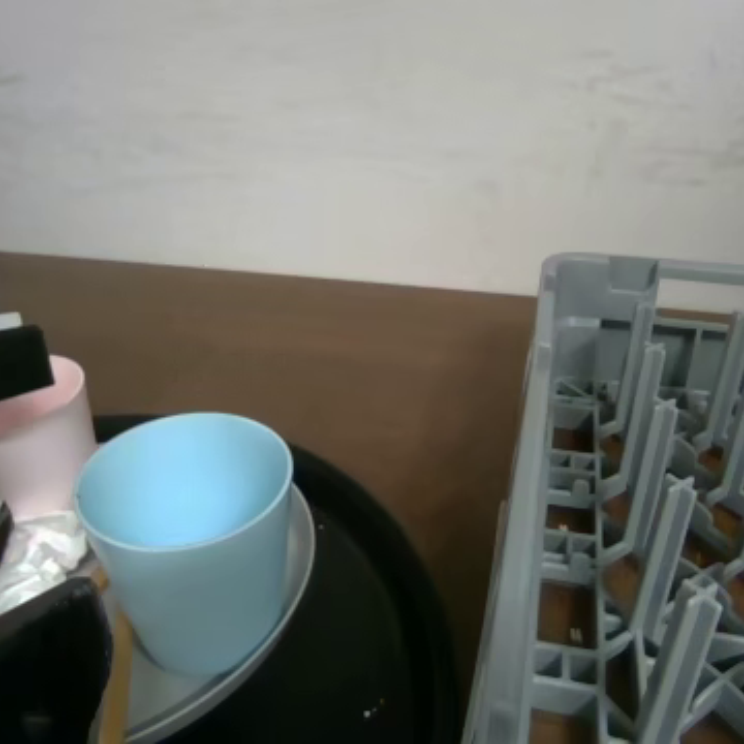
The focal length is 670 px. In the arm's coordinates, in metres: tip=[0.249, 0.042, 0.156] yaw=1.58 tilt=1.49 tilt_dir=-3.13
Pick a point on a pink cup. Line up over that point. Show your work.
Pink cup: pixel (13, 445)
Spot straight below the gripper: below the picture
Gap right in the picture ≈ -0.164 m
Gap up in the picture ≈ 0.149 m
Picture right, in the arm's axes = (cos(yaw), sin(yaw)) = (cos(1.58), sin(1.58)) = (-0.009, 1.000)
Picture up, in the arm's axes = (-sin(yaw), cos(yaw)) = (-1.000, -0.009)
Move = gap right × picture right + gap up × picture up = -0.164 × (-0.009, 1.000) + 0.149 × (-1.000, -0.009) = (-0.148, -0.165) m
Goal = tip + move = (0.249, 0.042) + (-0.148, -0.165) = (0.101, -0.123) m
Length of the move = √((-0.148)² + (-0.165)²) = 0.222 m
Lined up before the move (within 0.02 m)? 0.222 ≥ 0.02, so no
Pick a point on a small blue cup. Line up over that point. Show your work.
Small blue cup: pixel (184, 486)
Spot straight below the gripper: below the picture
Gap right in the picture ≈ -0.100 m
Gap up in the picture ≈ 0.152 m
Picture right, in the arm's axes = (cos(yaw), sin(yaw)) = (cos(1.58), sin(1.58)) = (-0.009, 1.000)
Picture up, in the arm's axes = (-sin(yaw), cos(yaw)) = (-1.000, -0.009)
Move = gap right × picture right + gap up × picture up = -0.100 × (-0.009, 1.000) + 0.152 × (-1.000, -0.009) = (-0.151, -0.101) m
Goal = tip + move = (0.249, 0.042) + (-0.151, -0.101) = (0.098, -0.059) m
Length of the move = √((-0.151)² + (-0.101)²) = 0.182 m
Lined up before the move (within 0.02 m)? 0.182 ≥ 0.02, so no
